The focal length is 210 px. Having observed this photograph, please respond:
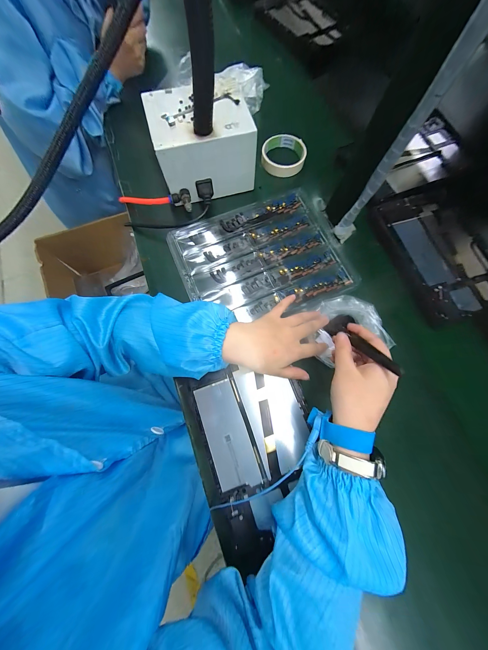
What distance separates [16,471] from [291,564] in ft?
0.774

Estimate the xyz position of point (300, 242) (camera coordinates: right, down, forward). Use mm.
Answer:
(102, -150, 384)

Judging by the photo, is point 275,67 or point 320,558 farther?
point 275,67

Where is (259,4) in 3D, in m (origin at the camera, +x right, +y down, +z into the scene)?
(0.042, -0.884, 0.580)

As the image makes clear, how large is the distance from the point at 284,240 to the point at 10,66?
55.7 cm

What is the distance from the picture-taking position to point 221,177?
14.77 inches

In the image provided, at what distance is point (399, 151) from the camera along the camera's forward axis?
252 millimetres

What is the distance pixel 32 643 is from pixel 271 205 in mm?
523

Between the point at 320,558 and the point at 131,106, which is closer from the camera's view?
the point at 320,558

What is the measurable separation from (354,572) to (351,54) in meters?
0.992

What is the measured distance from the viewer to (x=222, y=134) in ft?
1.030

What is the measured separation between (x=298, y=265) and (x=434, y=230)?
257 mm

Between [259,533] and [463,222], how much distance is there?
59.7 centimetres

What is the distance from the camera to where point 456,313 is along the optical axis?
340 mm

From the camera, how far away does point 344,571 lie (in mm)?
162

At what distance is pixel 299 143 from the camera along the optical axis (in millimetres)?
438

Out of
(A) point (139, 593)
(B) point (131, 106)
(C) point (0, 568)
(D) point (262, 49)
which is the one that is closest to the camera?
(C) point (0, 568)

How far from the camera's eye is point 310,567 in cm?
17.8

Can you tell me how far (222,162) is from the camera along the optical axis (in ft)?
1.147

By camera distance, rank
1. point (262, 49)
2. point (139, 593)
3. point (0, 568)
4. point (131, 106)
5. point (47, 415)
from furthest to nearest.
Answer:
point (262, 49)
point (131, 106)
point (47, 415)
point (139, 593)
point (0, 568)

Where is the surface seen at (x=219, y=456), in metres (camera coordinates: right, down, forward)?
(-0.032, 0.172, 0.275)

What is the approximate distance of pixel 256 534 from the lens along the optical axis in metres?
0.255

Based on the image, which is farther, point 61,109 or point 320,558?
point 61,109
